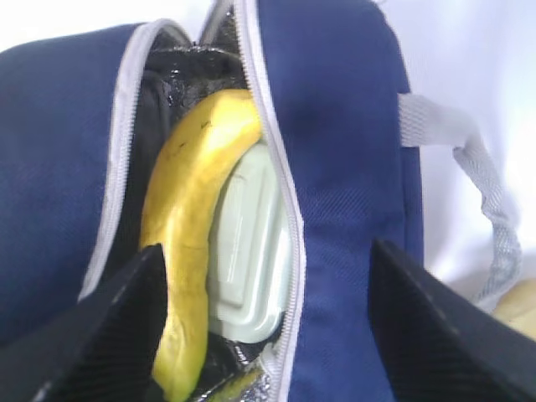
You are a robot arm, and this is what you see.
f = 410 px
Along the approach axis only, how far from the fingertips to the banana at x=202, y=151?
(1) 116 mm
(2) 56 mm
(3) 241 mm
(1) 116 mm
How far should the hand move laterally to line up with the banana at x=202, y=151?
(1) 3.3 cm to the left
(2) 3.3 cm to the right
(1) 3.3 cm to the left
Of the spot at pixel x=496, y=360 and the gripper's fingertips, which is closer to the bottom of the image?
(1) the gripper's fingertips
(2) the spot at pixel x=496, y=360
(2) the spot at pixel x=496, y=360
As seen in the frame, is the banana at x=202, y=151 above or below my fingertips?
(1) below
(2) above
(2) above
